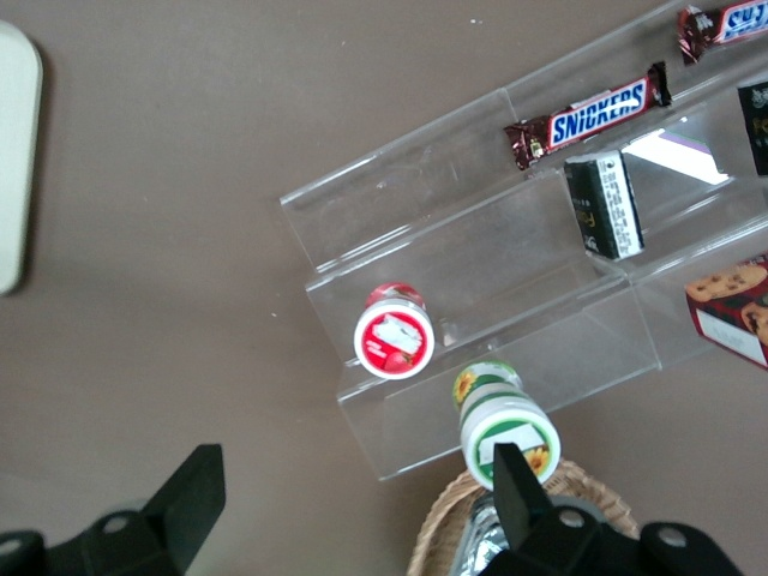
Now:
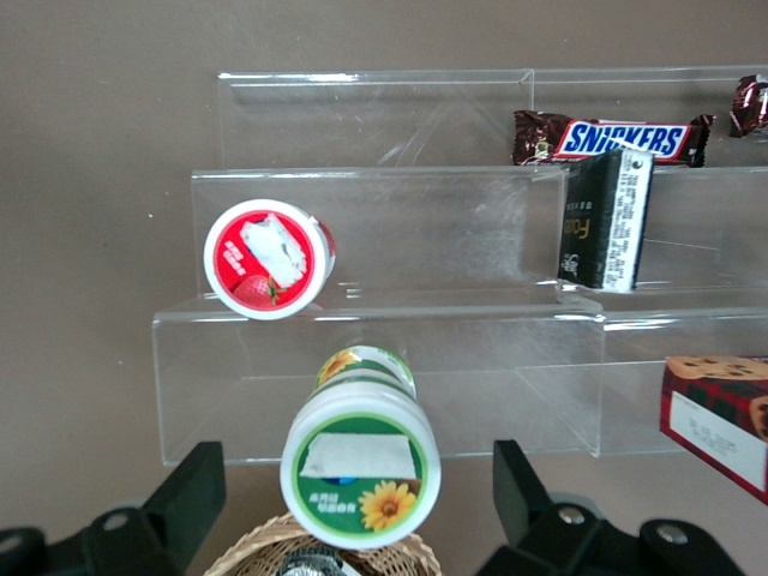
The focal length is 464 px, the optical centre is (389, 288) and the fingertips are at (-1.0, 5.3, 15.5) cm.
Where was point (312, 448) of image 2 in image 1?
[481, 449]
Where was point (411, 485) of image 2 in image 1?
[543, 447]
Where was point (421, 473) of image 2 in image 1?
[545, 438]
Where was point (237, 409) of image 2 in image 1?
[410, 432]
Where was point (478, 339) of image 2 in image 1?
[546, 327]
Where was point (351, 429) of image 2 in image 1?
[497, 431]
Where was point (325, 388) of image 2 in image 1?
[470, 410]
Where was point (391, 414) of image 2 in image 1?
[515, 415]
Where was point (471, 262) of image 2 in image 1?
[518, 264]
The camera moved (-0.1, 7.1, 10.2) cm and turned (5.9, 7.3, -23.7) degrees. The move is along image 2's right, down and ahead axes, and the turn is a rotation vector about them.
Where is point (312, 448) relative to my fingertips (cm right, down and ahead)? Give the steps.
Match in image 1: (481, 449)
Lens distortion: small
Without the rotation = (481, 449) rotated by (-5.9, -7.3, 23.7) degrees = (340, 514)
Disparity in y = 514 - 448 = 66 px
Pixels from centre = 514 - 288 = 226 px
Depth = (focal length * move down - pixels from centre * move ahead) / disparity = (464 * 7.1 - 226 * 10.2) / 66 = (3294.4 - 2305.2) / 66 = 989.2 / 66 = 15.0 cm
Right of the camera = (x - centre x) * depth / focal length = (312 - 389) * 15.0 / 464 = -2.5 cm
Down from the camera = (y - centre y) * depth / focal length = (448 - 288) * 15.0 / 464 = 5.2 cm
From the fingertips = (right, down, depth) - fingertips = (-2.5, 5.2, 15.0) - (-1.0, 5.3, 15.5) = (-1.5, -0.1, -0.5) cm
Is that point where the fingertips would close? yes
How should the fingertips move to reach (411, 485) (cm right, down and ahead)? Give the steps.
Match in image 1: (543, 447)
Lens distortion: small
Without the rotation = (543, 447) rotated by (-5.9, -7.3, 23.7) degrees = (400, 535)
Disparity in y = 535 - 485 = 50 px
Pixels from centre = 535 - 288 = 247 px
Depth = (focal length * move down - pixels from centre * move ahead) / disparity = (464 * 7.1 - 247 * 10.2) / 50 = (3294.4 - 2519.4) / 50 = 775 / 50 = 15.5 cm
Right of the camera = (x - centre x) * depth / focal length = (411 - 389) * 15.5 / 464 = 0.7 cm
Down from the camera = (y - centre y) * depth / focal length = (485 - 288) * 15.5 / 464 = 6.6 cm
From the fingertips = (right, down, depth) - fingertips = (0.7, 6.6, 15.5) - (-1.0, 5.3, 15.5) = (1.7, 1.3, 0.0) cm
Is that point where the fingertips would close? maybe
